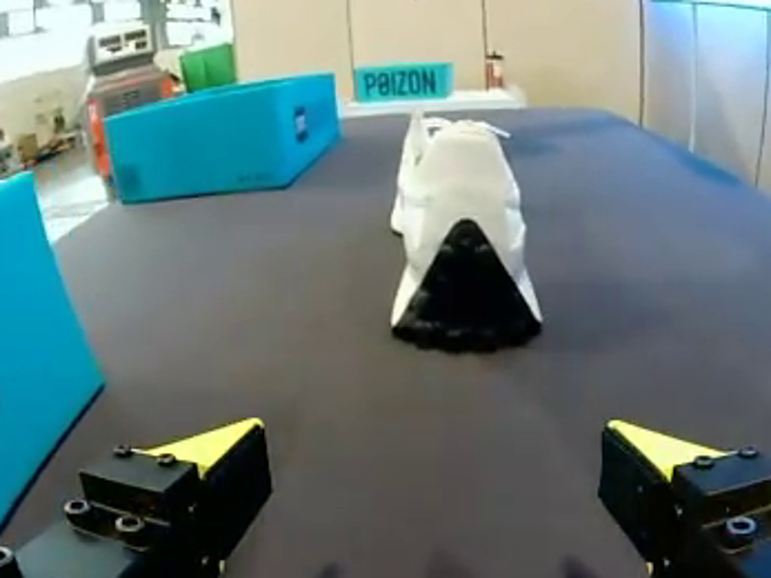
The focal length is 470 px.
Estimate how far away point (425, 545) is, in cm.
15.5
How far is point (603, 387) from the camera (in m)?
0.233
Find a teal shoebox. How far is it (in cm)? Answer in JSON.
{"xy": [236, 138], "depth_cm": 58.3}
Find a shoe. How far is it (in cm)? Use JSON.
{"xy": [465, 296], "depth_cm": 25.6}
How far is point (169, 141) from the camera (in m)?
0.580
